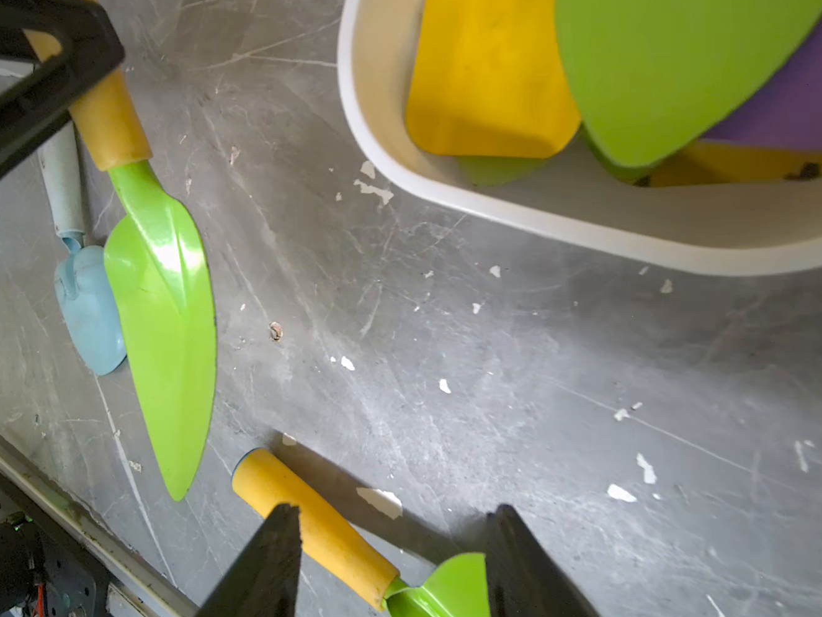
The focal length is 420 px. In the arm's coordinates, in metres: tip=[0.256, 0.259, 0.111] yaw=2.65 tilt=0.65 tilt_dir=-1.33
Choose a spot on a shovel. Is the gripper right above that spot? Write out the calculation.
Shovel: pixel (441, 610)
Where the gripper would land: (494, 410)
Offset right in the picture ≈ -0.016 m
Offset up in the picture ≈ -0.076 m
Picture right, in the arm's axes = (cos(yaw), sin(yaw)) = (cos(2.65), sin(2.65)) = (-0.882, 0.472)
Picture up, in the arm's axes = (-sin(yaw), cos(yaw)) = (-0.472, -0.882)
Move = offset right × picture right + offset up × picture up = -0.016 × (-0.882, 0.472) + (-0.076) × (-0.472, -0.882) = (0.050, 0.059) m
Goal = tip + move = (0.256, 0.259) + (0.050, 0.059) = (0.306, 0.318) m
Distance to move = √(0.050² + 0.059²) = 0.077 m
Lined up (within 0.02 m)? 0.077 ≥ 0.02, so no
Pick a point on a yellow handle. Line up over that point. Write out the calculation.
Yellow handle: pixel (267, 483)
Where the gripper would land: (494, 410)
Offset right in the picture ≈ -0.111 m
Offset up in the picture ≈ -0.045 m
Picture right, in the arm's axes = (cos(yaw), sin(yaw)) = (cos(2.65), sin(2.65)) = (-0.882, 0.472)
Picture up, in the arm's axes = (-sin(yaw), cos(yaw)) = (-0.472, -0.882)
Move = offset right × picture right + offset up × picture up = -0.111 × (-0.882, 0.472) + (-0.045) × (-0.472, -0.882) = (0.119, -0.013) m
Goal = tip + move = (0.256, 0.259) + (0.119, -0.013) = (0.375, 0.246) m
Distance to move = √(0.119² + (-0.013)²) = 0.120 m
Lined up before moving (within 0.02 m)? 0.120 ≥ 0.02, so no
